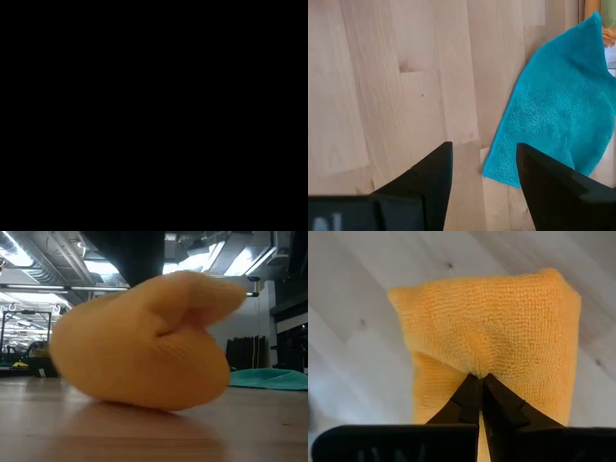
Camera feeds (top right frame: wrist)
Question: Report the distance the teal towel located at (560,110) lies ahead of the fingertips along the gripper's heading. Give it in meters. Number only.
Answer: 0.245

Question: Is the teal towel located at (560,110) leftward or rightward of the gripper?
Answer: right

